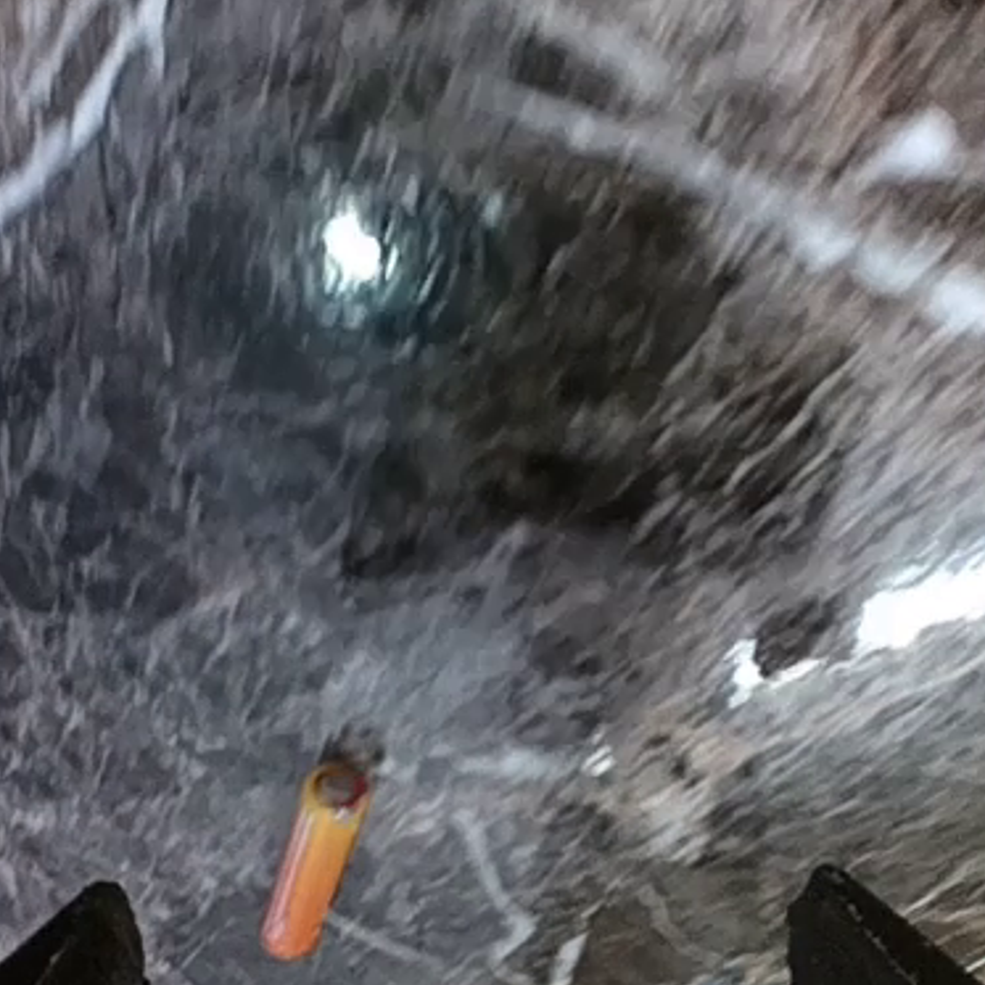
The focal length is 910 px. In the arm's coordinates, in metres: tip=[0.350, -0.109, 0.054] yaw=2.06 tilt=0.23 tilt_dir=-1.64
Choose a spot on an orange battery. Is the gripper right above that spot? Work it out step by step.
Orange battery: pixel (339, 790)
Going straight down, the gripper lands at: (517, 745)
Gap right in the image ≈ -0.026 m
Gap up in the image ≈ -0.009 m
Image right, in the arm's axes = (cos(yaw), sin(yaw)) = (cos(2.06), sin(2.06)) = (-0.470, 0.883)
Image up, in the arm's axes = (-sin(yaw), cos(yaw)) = (-0.883, -0.470)
Move = gap right × image right + gap up × image up = -0.026 × (-0.470, 0.883) + (-0.009) × (-0.883, -0.470) = (0.020, -0.019) m
Goal = tip + move = (0.350, -0.109) + (0.020, -0.019) = (0.370, -0.128) m
Distance to move = √(0.020² + (-0.019)²) = 0.028 m
Lined up (within 0.02 m)? 0.028 ≥ 0.02, so no
